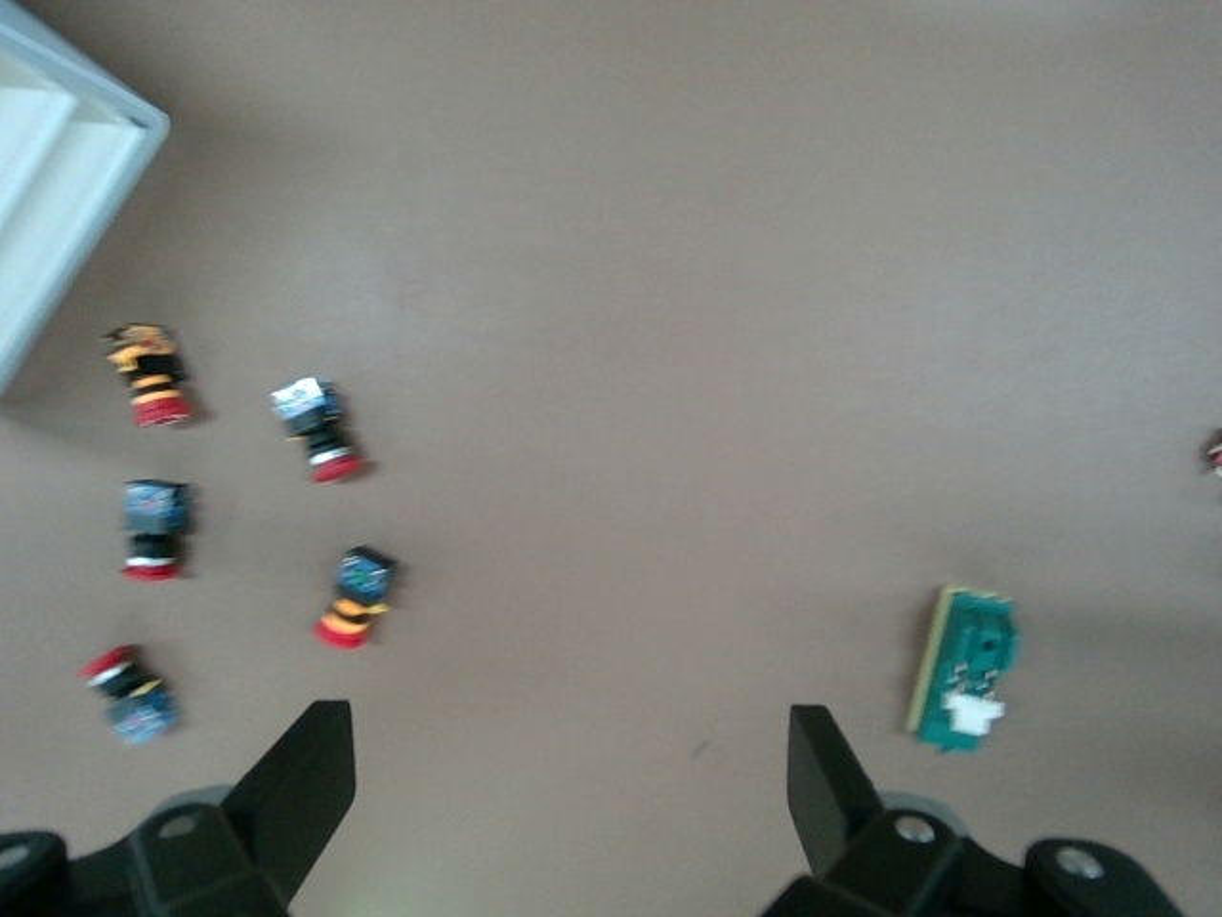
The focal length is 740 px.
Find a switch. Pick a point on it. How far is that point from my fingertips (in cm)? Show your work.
Where the fingertips would meet: at (570, 746), depth ≈ 16.4 cm
Switch: at (965, 665), depth ≈ 53.6 cm
Forward = object depth - fingertip depth = 53.6 - 16.4 = 37.2 cm
Right of the fingertips ≈ 26.4 cm
Down from the fingertips ≈ 8.3 cm
Straight-line distance = sqrt(forward^2 + right^2 + down^2) = sqrt(37.2^2 + 26.4^2 + 8.3^2) = 46.4 cm
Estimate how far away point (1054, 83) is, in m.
0.528
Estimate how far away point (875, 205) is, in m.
0.545
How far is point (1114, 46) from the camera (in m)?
0.523
